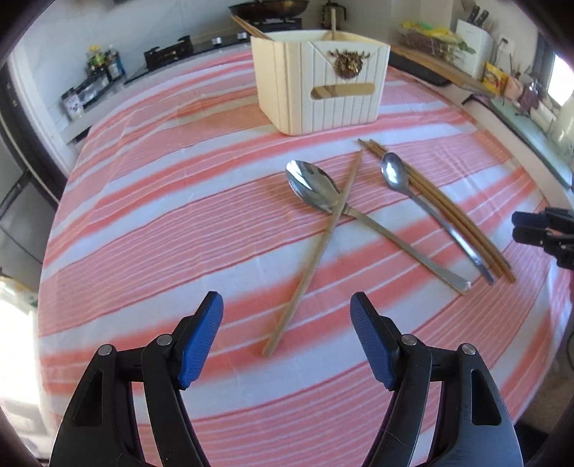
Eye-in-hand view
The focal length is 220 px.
The estimated distance from the big spoon at x=316, y=187 to the tabletop at x=179, y=216 is 5.3 inches.
In camera coordinates, the small spoon at x=395, y=172 has a depth of 7.8 inches.
The distance from the camera to the tabletop at x=179, y=216 comes out to 7.9 inches.
Seen from the camera, the white box at x=319, y=83 lies at a depth of 8.0 inches.
The distance between the lens and the point at x=418, y=162 is 9.1 inches.
Looking through the camera, the point at x=436, y=232 is about 7.0 inches away.
The big spoon at x=316, y=187 has a depth from the camera of 7.5 inches.
Going straight from the small spoon at x=395, y=172 to the point at x=158, y=69 covers 27.9 inches.
